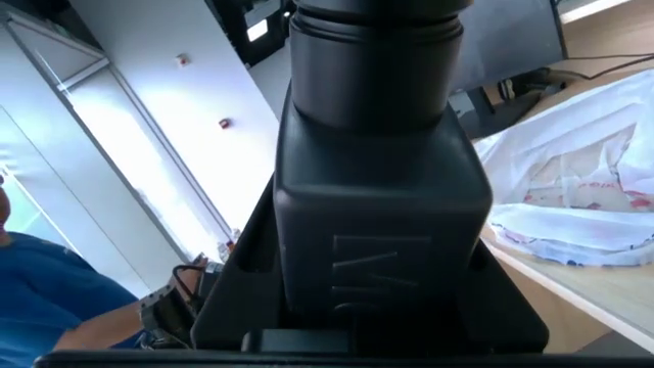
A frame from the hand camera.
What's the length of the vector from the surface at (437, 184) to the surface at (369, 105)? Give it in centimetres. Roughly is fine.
around 2 cm
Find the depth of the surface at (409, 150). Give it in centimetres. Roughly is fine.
around 6 cm
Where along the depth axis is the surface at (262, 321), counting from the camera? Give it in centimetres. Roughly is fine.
around 7 cm
